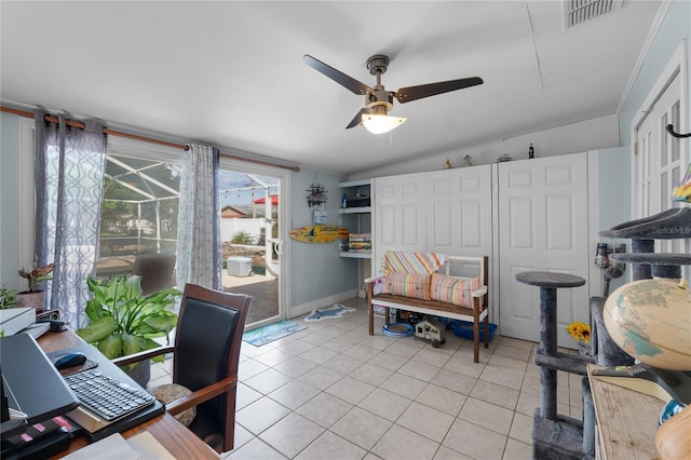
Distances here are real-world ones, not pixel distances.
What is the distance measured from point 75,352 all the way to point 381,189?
11.5ft

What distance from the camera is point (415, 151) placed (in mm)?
3898

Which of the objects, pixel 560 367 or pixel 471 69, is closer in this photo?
pixel 560 367

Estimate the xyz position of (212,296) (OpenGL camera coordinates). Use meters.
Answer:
(-0.63, -0.31, -1.38)

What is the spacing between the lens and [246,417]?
1968 millimetres

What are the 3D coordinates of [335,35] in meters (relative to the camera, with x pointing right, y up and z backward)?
(-0.06, 1.05, -1.57)

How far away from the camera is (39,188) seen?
2.08m

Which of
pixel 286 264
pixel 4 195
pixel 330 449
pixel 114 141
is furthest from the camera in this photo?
pixel 286 264

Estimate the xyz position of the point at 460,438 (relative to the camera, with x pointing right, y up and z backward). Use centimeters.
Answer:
(69, -126, -175)

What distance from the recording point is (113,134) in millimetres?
2432

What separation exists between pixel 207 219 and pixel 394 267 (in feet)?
7.10

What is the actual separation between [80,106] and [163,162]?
2.64 ft

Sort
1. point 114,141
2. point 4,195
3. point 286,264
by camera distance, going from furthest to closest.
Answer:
point 286,264 > point 114,141 > point 4,195

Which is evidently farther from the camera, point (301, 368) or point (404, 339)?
point (404, 339)

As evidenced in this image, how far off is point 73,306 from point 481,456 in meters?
2.97

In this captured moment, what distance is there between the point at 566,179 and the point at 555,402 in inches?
87.6

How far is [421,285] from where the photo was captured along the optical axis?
10.5 ft

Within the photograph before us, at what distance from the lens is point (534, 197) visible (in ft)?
10.1

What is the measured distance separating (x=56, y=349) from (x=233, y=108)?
187cm

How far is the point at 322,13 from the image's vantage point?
4.66 feet

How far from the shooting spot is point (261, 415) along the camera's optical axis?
1.99 meters

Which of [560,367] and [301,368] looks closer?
[560,367]

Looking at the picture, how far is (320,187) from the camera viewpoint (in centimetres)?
443
